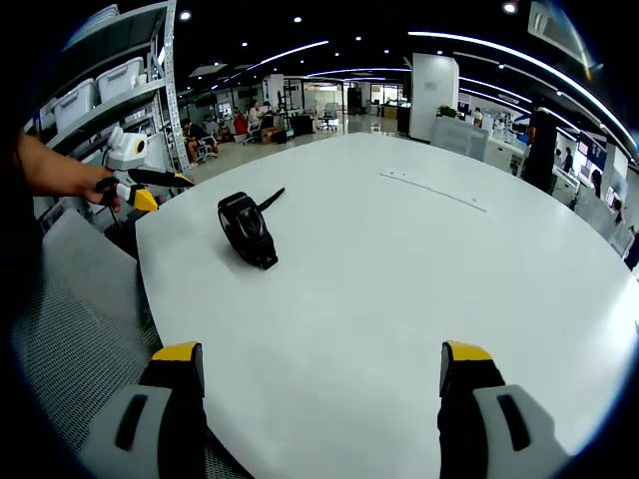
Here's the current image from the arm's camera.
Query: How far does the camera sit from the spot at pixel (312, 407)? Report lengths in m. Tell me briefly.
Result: 0.143 meters, roughly.
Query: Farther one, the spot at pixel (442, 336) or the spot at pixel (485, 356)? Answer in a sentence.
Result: I think the spot at pixel (442, 336).
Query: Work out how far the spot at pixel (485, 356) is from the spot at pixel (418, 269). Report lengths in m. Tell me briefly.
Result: Close to 0.196 meters.
